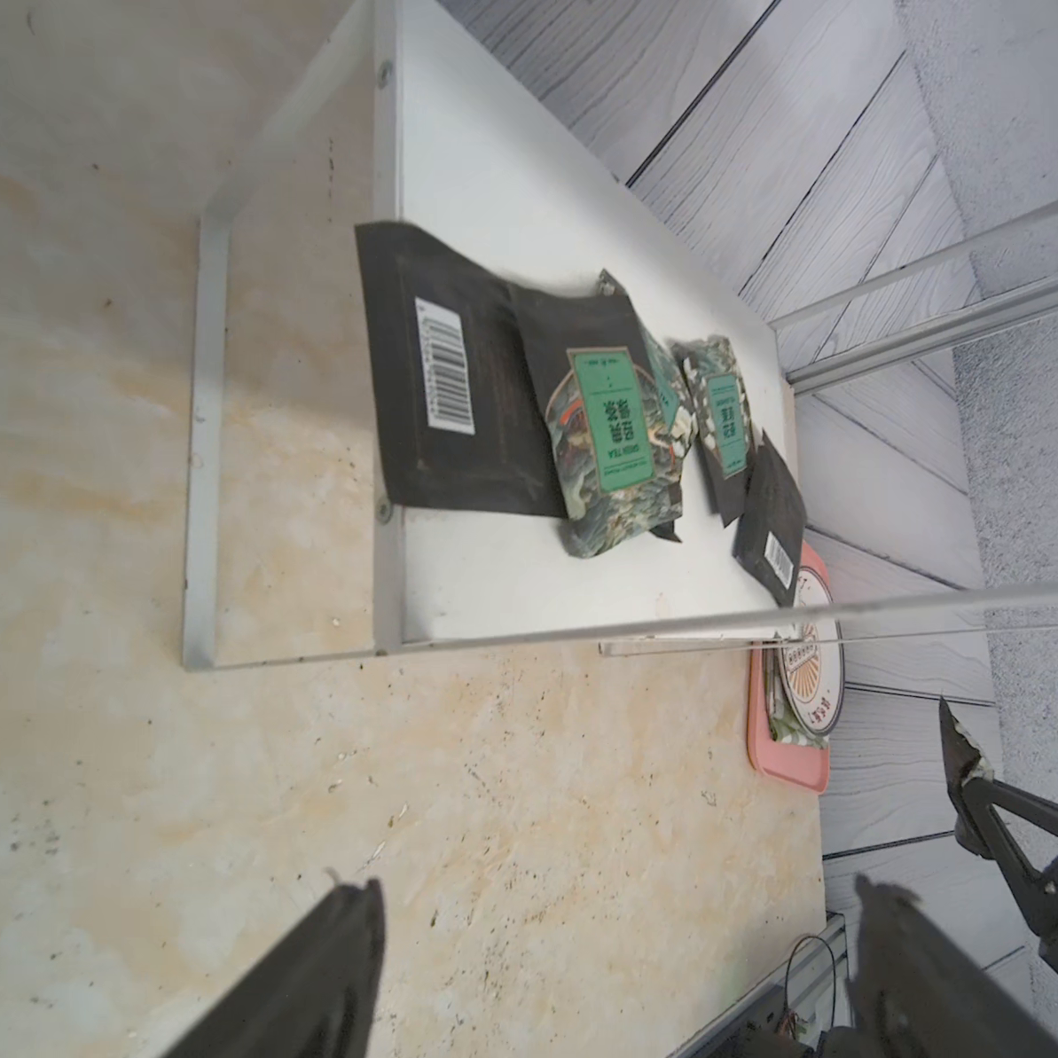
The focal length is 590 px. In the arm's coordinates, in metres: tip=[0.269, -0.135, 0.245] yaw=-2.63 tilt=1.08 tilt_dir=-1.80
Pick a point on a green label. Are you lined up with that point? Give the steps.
Green label: pixel (607, 382)
Spot straight below the gripper: (136, 795)
Offset right in the image ≈ 0.081 m
Offset up in the image ≈ 0.142 m
Image right, in the arm's axes = (cos(yaw), sin(yaw)) = (cos(-2.63), sin(-2.63)) = (-0.872, -0.490)
Image up, in the arm's axes = (-sin(yaw), cos(yaw)) = (0.490, -0.872)
Move = offset right × image right + offset up × image up = 0.081 × (-0.872, -0.490) + 0.142 × (0.490, -0.872) = (-0.001, -0.164) m
Target = tip + move = (0.269, -0.135) + (-0.001, -0.164) = (0.268, -0.299) m
Length of the move = √((-0.001)² + (-0.164)²) = 0.164 m
Lined up (within 0.02 m)? 0.164 ≥ 0.02, so no
